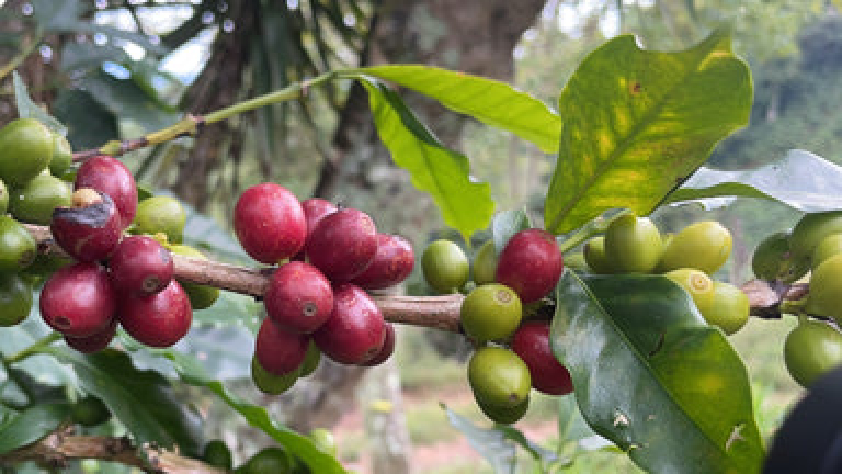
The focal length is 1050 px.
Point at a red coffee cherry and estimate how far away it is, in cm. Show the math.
Position in the image: (351, 328)
Endpoints: (347, 363), (358, 286)
Size in the image = √((358 − 347)² + (363 − 286)²) = 78 px
True size ≈ 1.5 cm
Distance = focal length × true size ÷ size in the image = 1050 × 1.5 ÷ 78 = 20.2 cm
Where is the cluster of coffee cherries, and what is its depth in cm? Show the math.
Position in the image: (316, 281)
Endpoints: (283, 187), (332, 358)
Size in the image = √((332 − 283)² + (358 − 187)²) = 178 px
True size ≈ 3.6 cm
Distance = focal length × true size ÷ size in the image = 1050 × 3.6 ÷ 178 = 21.2 cm
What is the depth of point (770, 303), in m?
0.213
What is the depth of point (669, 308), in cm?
19.7
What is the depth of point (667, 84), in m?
0.199
